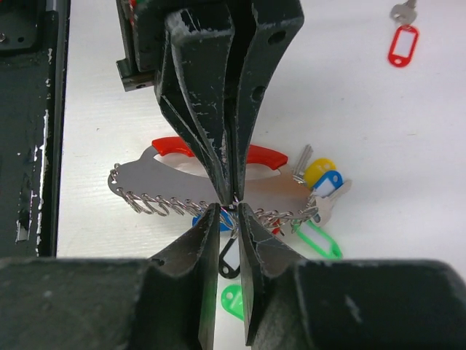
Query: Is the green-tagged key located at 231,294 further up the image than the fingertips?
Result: No.
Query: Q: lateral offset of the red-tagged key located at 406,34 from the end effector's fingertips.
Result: It comes to 17.8 cm right.
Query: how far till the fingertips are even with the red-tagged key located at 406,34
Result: Around 20.8 cm to go.
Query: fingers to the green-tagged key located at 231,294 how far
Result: I'd put it at 11.2 cm.
